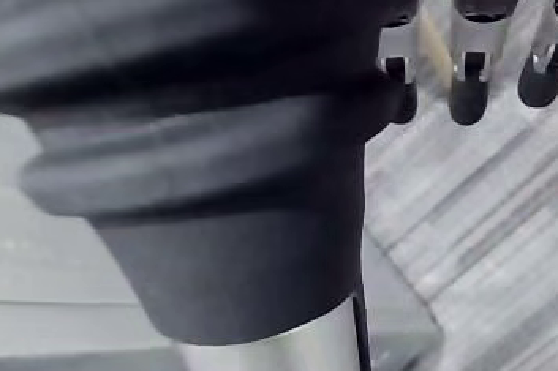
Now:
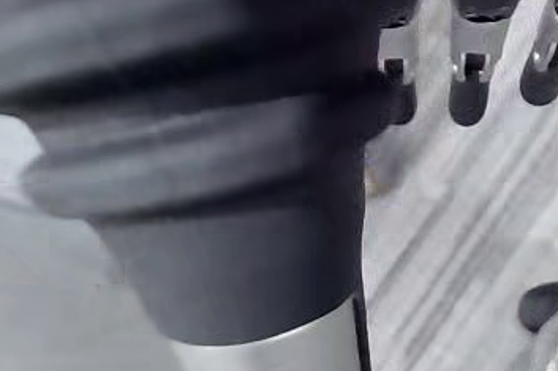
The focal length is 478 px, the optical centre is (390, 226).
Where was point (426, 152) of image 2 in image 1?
hidden
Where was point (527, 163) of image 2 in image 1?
out of view
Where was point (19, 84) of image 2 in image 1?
on the gripper
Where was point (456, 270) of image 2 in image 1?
[527, 196]
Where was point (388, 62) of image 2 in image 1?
on the gripper
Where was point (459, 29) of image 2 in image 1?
on the gripper
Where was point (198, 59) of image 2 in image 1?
on the gripper
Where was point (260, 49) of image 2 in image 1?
on the gripper
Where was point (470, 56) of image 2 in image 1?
on the gripper
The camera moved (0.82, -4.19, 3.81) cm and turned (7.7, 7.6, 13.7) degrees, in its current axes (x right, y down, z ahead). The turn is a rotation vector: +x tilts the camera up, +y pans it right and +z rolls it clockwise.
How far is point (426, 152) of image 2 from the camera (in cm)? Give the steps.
In image 1: hidden, so can't triangulate
Estimated depth ~ 64.6 cm
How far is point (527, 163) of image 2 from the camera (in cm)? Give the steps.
In image 1: out of view, so can't triangulate
Estimated depth ~ 59.6 cm
